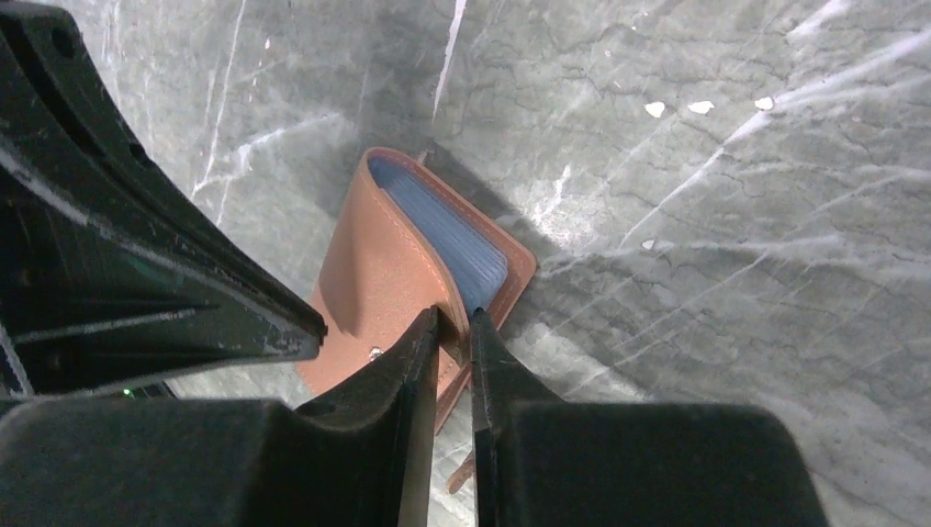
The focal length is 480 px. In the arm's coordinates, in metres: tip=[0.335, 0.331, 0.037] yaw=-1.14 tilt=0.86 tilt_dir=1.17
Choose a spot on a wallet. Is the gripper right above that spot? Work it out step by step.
Wallet: pixel (422, 253)
Where the gripper would land: (499, 300)
Error right in the image ≈ -0.011 m
Error up in the image ≈ 0.021 m
Image right, in the arm's axes = (cos(yaw), sin(yaw)) = (cos(-1.14), sin(-1.14)) = (0.418, -0.909)
Image up, in the arm's axes = (-sin(yaw), cos(yaw)) = (0.909, 0.418)
Move = error right * image right + error up * image up = -0.011 * (0.418, -0.909) + 0.021 * (0.909, 0.418) = (0.014, 0.019) m
Goal = tip + move = (0.335, 0.331) + (0.014, 0.019) = (0.349, 0.350) m
Distance to move = sqrt(0.014^2 + 0.019^2) = 0.024 m
Lined up (within 0.02 m)? 0.024 >= 0.02, so no
